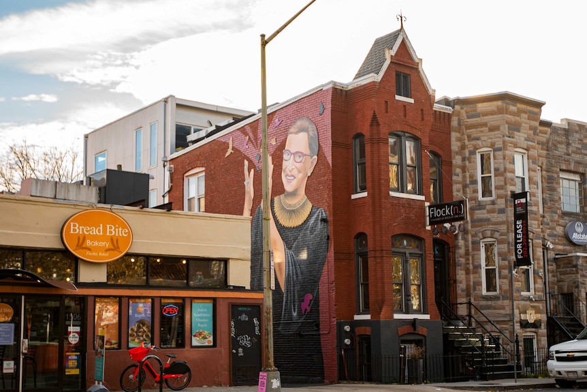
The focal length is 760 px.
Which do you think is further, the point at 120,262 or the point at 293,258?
the point at 293,258

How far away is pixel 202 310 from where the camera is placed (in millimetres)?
21703

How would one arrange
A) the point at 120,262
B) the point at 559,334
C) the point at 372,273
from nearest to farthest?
the point at 120,262 → the point at 372,273 → the point at 559,334

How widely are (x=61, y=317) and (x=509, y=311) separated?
1592cm

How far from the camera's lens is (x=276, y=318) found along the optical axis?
2773 centimetres

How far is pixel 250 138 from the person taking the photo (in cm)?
3027

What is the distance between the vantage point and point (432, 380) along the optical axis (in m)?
24.8

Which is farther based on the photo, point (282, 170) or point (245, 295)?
point (282, 170)

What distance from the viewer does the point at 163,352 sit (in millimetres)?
20641

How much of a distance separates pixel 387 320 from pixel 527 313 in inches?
257

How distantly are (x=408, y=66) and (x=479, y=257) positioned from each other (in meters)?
7.60

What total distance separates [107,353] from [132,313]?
127 cm

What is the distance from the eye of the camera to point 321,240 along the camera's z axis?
26172 mm

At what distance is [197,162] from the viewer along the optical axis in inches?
1325

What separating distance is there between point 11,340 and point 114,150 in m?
25.7

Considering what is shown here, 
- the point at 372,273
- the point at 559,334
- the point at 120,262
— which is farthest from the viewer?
the point at 559,334

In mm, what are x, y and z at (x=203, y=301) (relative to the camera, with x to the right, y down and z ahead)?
(-2580, 3041, 21766)

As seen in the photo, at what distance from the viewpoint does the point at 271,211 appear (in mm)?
29016

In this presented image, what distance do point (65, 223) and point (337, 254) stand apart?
973 centimetres

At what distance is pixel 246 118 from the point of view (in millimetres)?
32938

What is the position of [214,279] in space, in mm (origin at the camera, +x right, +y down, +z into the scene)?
(-2357, 2488, 22438)

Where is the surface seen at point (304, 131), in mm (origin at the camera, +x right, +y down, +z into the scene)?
(382, -2318, 27359)
